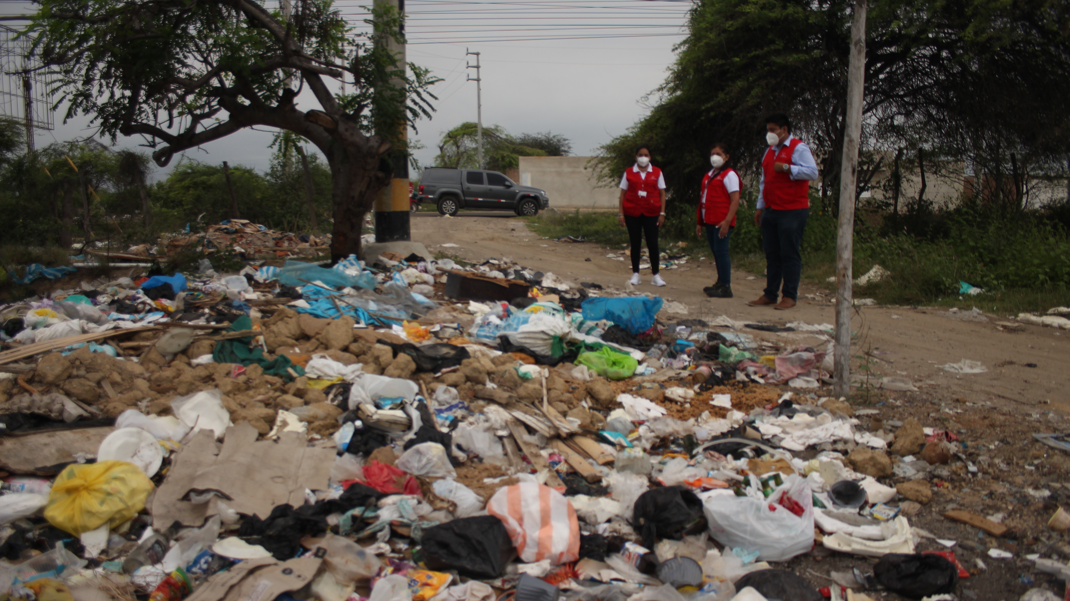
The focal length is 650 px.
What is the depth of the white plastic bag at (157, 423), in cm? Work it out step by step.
Edges: (116, 418), (188, 431)
True span ≈ 36.1 cm
Span in pixels = √((188 − 116)² + (431 − 418)²) = 73 px
Distance = focal length × true span ÷ span in pixels = 650 × 36.1 ÷ 73 = 321.4 cm
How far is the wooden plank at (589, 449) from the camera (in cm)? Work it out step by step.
Edges: (574, 434), (609, 462)
True span ≈ 22.1 cm
Span in pixels = √((609 − 574)² + (462 − 434)²) = 45 px
Distance = focal length × true span ÷ span in pixels = 650 × 22.1 ÷ 45 = 319.2 cm
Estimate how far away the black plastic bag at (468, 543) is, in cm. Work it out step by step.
Edges: (421, 549), (516, 549)
True span ≈ 34.0 cm
Span in pixels = 516 − 421 = 95 px
Distance = focal length × true span ÷ span in pixels = 650 × 34.0 ÷ 95 = 232.6 cm
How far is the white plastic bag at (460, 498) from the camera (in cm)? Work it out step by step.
Edges: (440, 479), (471, 514)
True span ≈ 20.4 cm
Span in pixels = √((471 − 440)² + (514 − 479)²) = 47 px
Distance = focal length × true span ÷ span in pixels = 650 × 20.4 ÷ 47 = 282.1 cm
